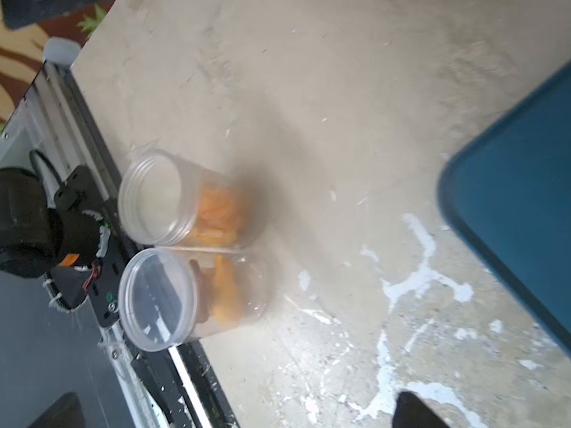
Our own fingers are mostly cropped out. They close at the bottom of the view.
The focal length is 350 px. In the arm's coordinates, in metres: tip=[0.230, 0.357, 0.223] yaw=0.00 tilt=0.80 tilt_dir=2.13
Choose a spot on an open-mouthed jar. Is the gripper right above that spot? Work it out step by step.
Open-mouthed jar: at (166, 197)
Going straight down, the gripper lands at: (364, 333)
Offset right in the picture ~ -0.107 m
Offset up in the picture ~ 0.090 m
Picture right, in the arm's axes = (cos(yaw), sin(yaw)) = (cos(0.00), sin(0.00)) = (1.000, 0.000)
Picture up, in the arm's axes = (-sin(yaw), cos(yaw)) = (0.000, 1.000)
Move = offset right * picture right + offset up * picture up = -0.107 * (1.000, 0.000) + 0.090 * (0.000, 1.000) = (-0.107, 0.090) m
New position = tip + move = (0.230, 0.357) + (-0.107, 0.090) = (0.123, 0.447) m
Length of the move = sqrt((-0.107)**2 + 0.090**2) = 0.140 m
Lined up (within 0.02 m)? 0.140 >= 0.02, so no
